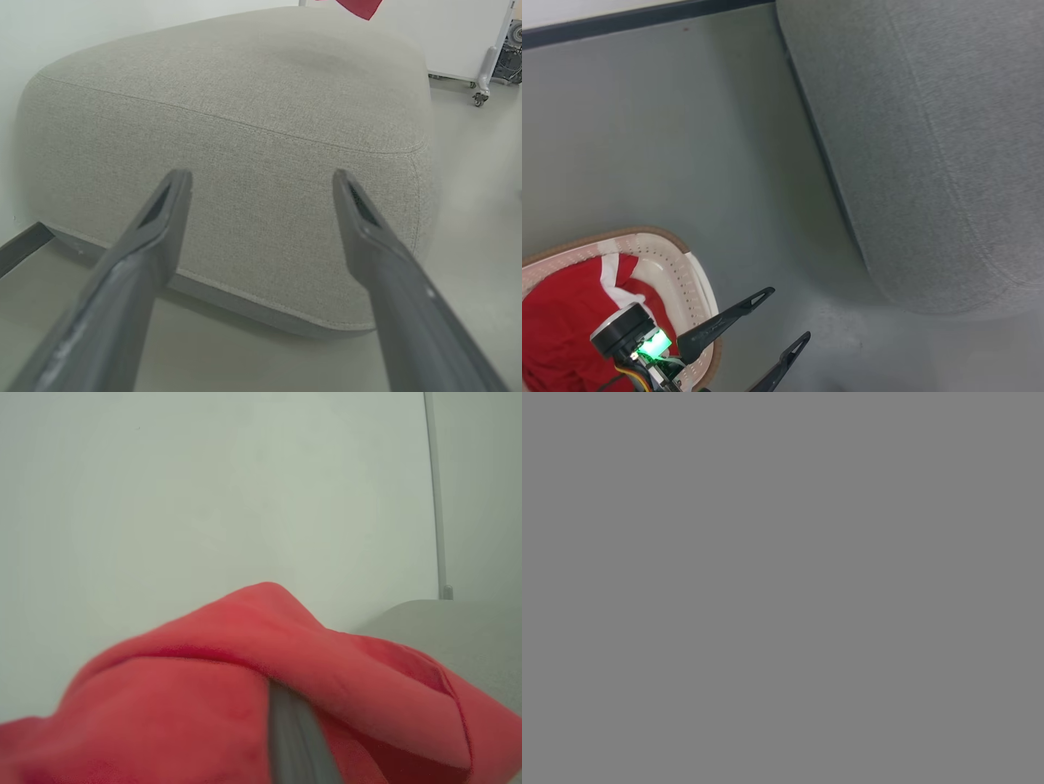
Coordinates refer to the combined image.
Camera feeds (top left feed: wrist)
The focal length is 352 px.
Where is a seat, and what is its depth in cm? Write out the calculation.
Location: (243, 86)
Edge pixels: (39, 71), (434, 216)
Size in pixels = √((434 - 39)² + (216 - 71)²) = 421 px
Actual size ≈ 52.8 cm
Depth = focal length × actual size / size in pixels = 352 × 52.8 / 421 = 44.1 cm
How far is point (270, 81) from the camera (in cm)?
42.5
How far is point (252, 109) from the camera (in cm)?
38.8
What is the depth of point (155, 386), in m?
0.441
